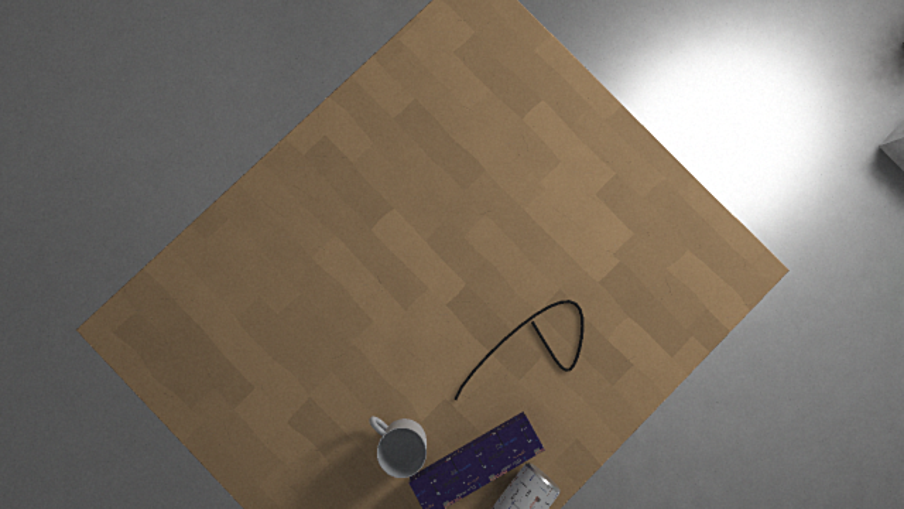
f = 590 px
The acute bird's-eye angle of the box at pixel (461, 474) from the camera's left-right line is 29°.
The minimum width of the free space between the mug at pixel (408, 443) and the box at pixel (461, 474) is 2 centimetres.
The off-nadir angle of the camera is 5°.
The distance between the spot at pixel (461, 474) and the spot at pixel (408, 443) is 11 centimetres.
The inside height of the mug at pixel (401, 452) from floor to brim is 8 centimetres.
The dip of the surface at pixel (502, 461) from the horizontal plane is 0°.
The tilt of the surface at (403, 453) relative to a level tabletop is 0°.
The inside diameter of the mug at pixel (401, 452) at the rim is 8 centimetres.
